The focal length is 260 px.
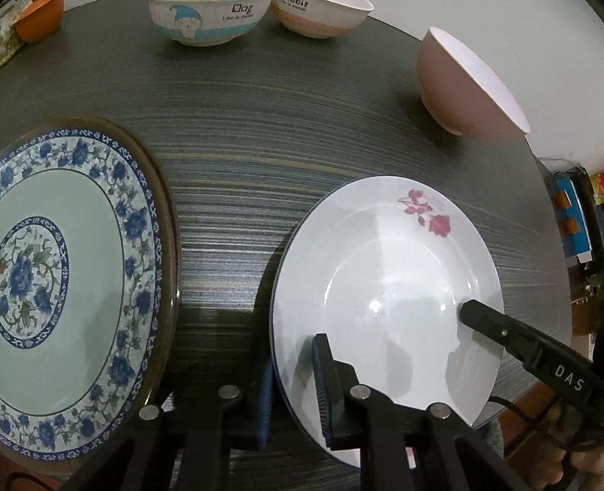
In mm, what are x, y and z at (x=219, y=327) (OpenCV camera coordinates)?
(-37, 36, 109)

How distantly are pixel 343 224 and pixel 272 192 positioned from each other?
0.133 feet

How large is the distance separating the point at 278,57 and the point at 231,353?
0.721 feet

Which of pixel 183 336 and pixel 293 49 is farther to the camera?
pixel 293 49

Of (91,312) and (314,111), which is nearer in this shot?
(91,312)

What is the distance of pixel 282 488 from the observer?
9.2cm

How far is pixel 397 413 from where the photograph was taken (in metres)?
0.065

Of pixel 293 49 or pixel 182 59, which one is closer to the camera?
pixel 182 59

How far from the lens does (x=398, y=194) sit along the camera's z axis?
0.489 ft

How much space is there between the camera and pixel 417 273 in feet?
0.493

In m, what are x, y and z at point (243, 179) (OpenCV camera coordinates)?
(-0.030, -0.035, 0.134)

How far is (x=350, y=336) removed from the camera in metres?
0.127

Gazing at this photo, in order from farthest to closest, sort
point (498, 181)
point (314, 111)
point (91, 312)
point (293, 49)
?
point (498, 181) > point (293, 49) > point (314, 111) > point (91, 312)

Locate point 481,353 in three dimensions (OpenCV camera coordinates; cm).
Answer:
(13.0, 7.4, 14.4)

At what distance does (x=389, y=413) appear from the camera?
62mm

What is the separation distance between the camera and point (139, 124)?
0.126 meters

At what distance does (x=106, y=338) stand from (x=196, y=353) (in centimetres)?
4.3

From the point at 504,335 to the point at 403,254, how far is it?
0.298 ft

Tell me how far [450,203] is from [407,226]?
0.127 ft

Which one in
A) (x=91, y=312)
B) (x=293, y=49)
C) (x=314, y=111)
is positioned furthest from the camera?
(x=293, y=49)

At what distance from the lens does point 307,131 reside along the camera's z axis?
0.158 meters

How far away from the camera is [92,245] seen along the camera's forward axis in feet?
0.309

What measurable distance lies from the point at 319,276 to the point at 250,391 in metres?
0.065
